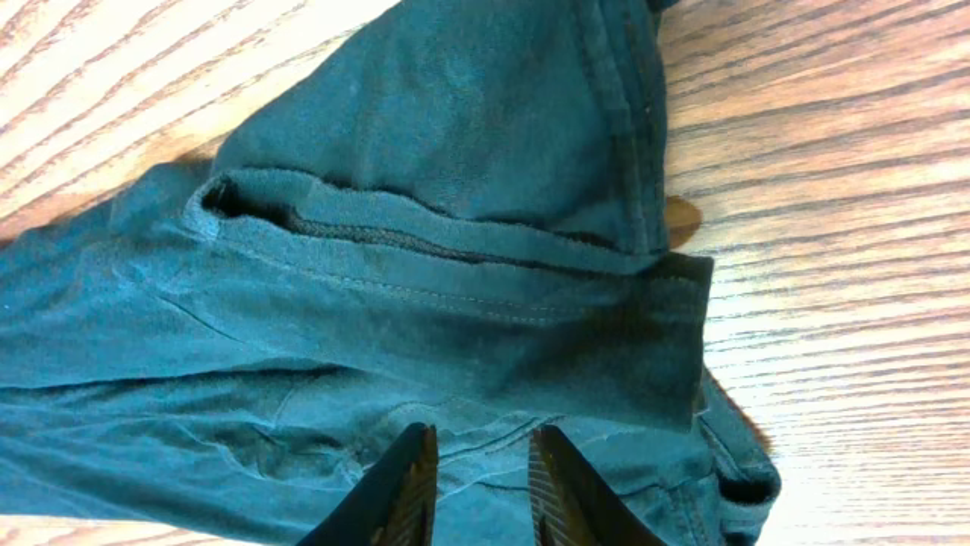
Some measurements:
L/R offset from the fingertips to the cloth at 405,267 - Left: 1.9cm.
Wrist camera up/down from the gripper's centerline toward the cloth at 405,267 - Up.
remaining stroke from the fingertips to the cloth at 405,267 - 4.4cm.
